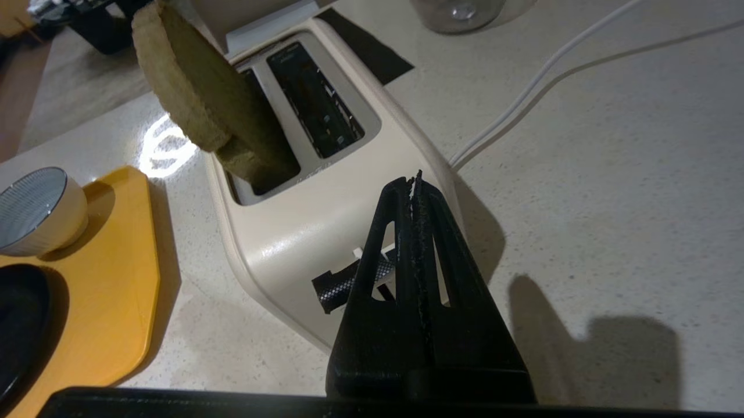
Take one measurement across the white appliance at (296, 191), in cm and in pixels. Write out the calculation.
Physical size ≈ 12.6 cm
Edge pixels: (226, 252), (397, 104)
Size in pixels = √((397 - 226)² + (252 - 104)²) = 226 px
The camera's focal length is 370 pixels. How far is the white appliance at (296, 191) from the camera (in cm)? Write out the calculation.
Depth = focal length · physical size / size in pixels = 370 · 12.6 / 226 = 20.6 cm
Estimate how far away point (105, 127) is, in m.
0.616
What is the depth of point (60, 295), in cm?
43.0
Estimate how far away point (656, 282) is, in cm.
28.3
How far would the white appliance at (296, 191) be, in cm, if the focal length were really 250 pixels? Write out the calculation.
Depth = focal length · physical size / size in pixels = 250 · 12.6 / 226 = 13.9 cm
